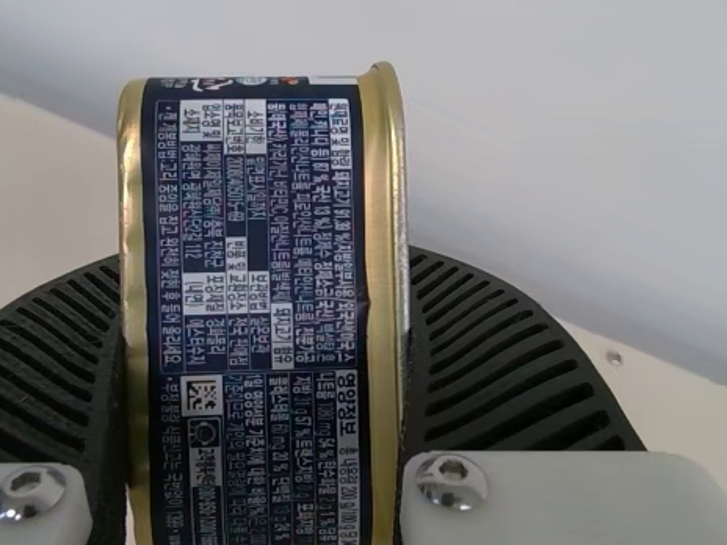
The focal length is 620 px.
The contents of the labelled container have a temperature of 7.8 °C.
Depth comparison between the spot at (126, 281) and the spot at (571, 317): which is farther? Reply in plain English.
the spot at (571, 317)
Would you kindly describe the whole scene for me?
A gold-rimmed container with a dark blue label covered in small, pale print is in the middle of the view. Black ribbed parts flank it, with white pieces held by shiny screws at the bottom corners. The background is a plain, pale surface.
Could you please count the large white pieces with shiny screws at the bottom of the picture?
Two
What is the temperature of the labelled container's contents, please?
7.8 °C
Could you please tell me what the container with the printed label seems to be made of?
Gold-coloured metal
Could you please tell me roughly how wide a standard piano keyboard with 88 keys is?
About 1.2 metres
